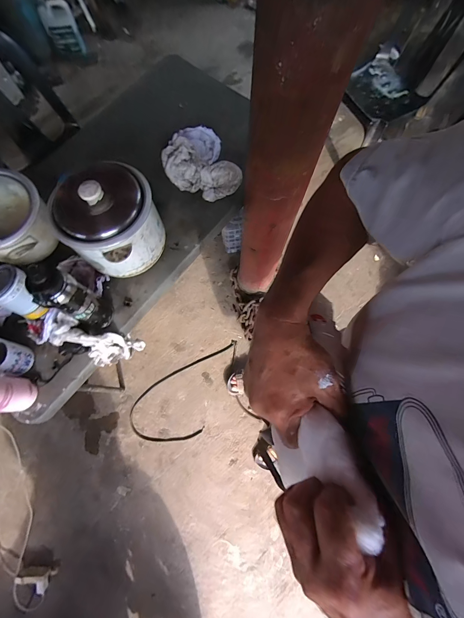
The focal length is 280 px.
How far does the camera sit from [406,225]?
243 millimetres

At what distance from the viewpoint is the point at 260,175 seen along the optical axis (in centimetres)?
65.2

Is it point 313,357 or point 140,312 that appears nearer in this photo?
point 313,357

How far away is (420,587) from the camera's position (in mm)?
193

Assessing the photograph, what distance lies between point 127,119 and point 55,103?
18.17 inches

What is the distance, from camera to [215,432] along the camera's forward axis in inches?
51.53

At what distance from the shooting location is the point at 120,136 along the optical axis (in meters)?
0.968

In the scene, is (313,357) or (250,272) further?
(250,272)

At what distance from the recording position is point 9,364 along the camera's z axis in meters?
0.681

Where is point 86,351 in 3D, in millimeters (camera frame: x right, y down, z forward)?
(-385, 114, 747)

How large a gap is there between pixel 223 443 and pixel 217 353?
0.415m

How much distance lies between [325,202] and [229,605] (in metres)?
1.557

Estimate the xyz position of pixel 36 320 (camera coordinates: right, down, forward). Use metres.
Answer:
(-0.529, 0.031, 0.762)

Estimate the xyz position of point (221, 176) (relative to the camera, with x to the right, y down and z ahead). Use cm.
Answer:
(-3.1, -40.9, 87.2)

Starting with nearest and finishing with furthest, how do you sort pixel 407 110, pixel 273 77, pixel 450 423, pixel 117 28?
pixel 450 423 < pixel 273 77 < pixel 407 110 < pixel 117 28

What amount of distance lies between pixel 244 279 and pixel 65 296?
817mm

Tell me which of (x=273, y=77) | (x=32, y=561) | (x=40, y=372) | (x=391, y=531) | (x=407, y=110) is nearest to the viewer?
(x=391, y=531)

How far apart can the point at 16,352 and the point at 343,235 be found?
0.780 meters

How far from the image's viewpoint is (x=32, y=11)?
162.2 centimetres

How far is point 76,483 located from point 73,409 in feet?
1.048

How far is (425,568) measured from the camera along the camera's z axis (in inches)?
7.48

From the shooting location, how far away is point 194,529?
3.957ft

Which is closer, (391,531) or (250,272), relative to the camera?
(391,531)
